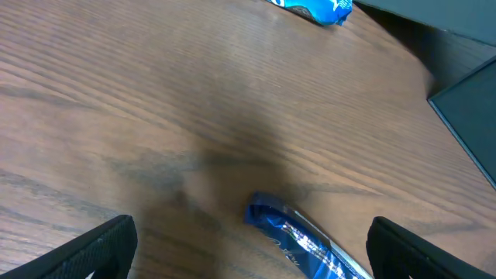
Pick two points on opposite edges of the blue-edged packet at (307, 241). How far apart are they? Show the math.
Physical size ≈ 3.2 cm
Opposite edges: (291, 261), (318, 229)
Size in the image = √((318 − 291)² + (261 − 229)²) = 42 px
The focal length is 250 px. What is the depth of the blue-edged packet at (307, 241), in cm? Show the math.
Distance = focal length × physical size / size in the image = 250 × 3.2 / 42 = 19.0 cm
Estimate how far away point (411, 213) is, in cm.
22.9
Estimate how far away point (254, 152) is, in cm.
21.5
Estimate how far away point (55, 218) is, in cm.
16.5
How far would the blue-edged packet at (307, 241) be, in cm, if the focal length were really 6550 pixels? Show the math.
Distance = focal length × physical size / size in the image = 6550 × 3.2 / 42 = 499.0 cm
